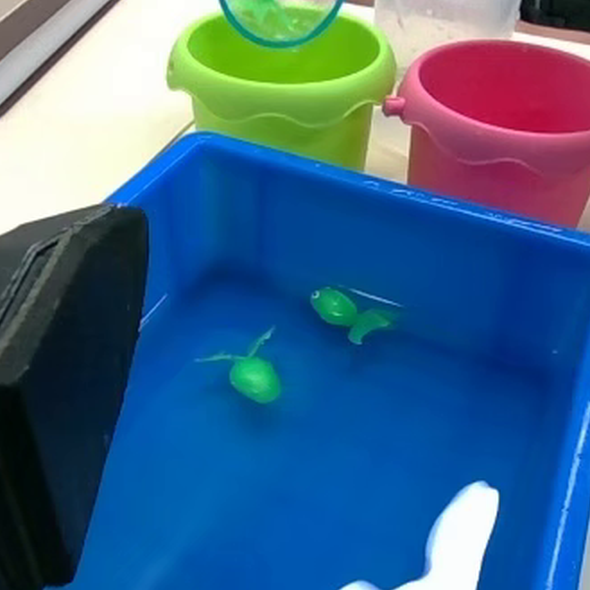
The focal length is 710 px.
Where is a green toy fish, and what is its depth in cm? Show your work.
Position in the image: (332, 303)
Endpoints: (310, 302), (377, 329)
Size in pixels = sqrt((377 - 310)**2 + (329 - 302)**2) = 72 px
Actual size ~ 3.1 cm
Depth = focal length * actual size / size in pixels = 710 * 3.1 / 72 = 30.6 cm
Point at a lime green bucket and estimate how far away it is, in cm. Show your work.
Position in the image: (303, 101)
Endpoints: (174, 47), (381, 100)
Size in pixels = sqrt((381 - 174)**2 + (100 - 47)**2) = 214 px
Actual size ~ 10.2 cm
Depth = focal length * actual size / size in pixels = 710 * 10.2 / 214 = 33.8 cm
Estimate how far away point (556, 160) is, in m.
0.296
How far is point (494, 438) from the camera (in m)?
0.273
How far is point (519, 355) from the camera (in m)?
0.291
